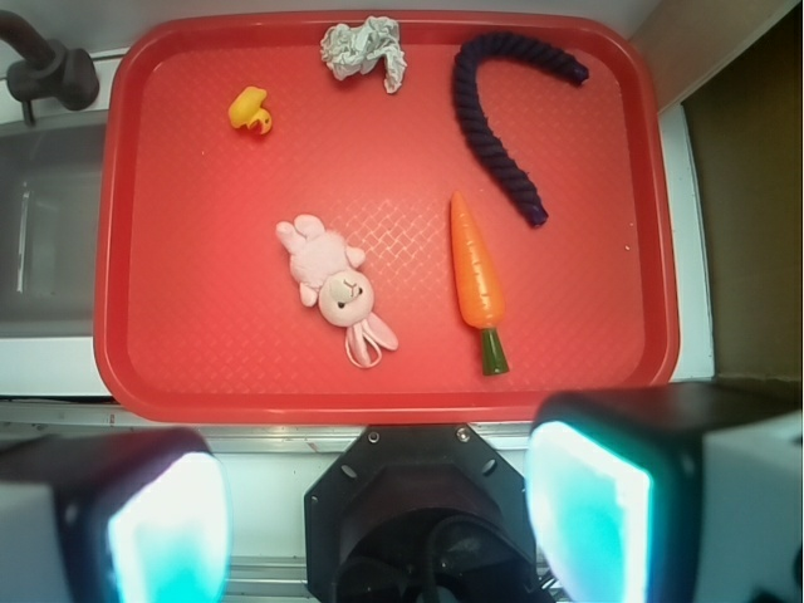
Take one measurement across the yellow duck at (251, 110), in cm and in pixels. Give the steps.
Actual size ≈ 2.9 cm
Opposite edges: (247, 129), (257, 87)
Size in pixels = √((257 − 247)² + (129 − 87)²) = 43 px
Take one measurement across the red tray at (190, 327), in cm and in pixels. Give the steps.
Actual size ≈ 40.4 cm
Opposite edges: (101, 217), (668, 217)
Size in pixels = 668 − 101 = 567 px
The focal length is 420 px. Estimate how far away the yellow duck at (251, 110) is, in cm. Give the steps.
Depth = focal length × actual size ÷ size in pixels = 420 × 2.9 ÷ 43 = 28.3 cm
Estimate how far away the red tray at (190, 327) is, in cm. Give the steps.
Depth = focal length × actual size ÷ size in pixels = 420 × 40.4 ÷ 567 = 29.9 cm
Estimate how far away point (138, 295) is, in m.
0.29
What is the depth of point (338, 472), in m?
0.26
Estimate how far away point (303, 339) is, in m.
0.28
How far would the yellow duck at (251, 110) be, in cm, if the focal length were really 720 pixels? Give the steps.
Depth = focal length × actual size ÷ size in pixels = 720 × 2.9 ÷ 43 = 48.6 cm
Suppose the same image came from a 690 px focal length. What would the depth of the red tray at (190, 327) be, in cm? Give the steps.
Depth = focal length × actual size ÷ size in pixels = 690 × 40.4 ÷ 567 = 49.2 cm
